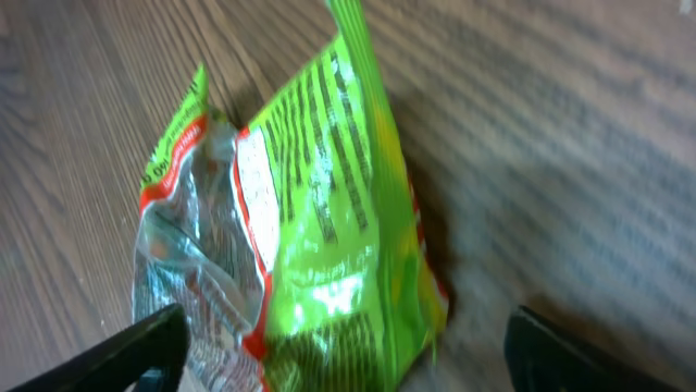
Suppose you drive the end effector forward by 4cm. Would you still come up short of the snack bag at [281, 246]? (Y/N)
N.
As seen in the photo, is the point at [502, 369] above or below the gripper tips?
The point at [502, 369] appears below the gripper tips in the photo.
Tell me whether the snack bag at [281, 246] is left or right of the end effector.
The snack bag at [281, 246]? left.
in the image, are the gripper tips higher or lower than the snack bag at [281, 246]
In the image, the gripper tips appear lower than the snack bag at [281, 246].
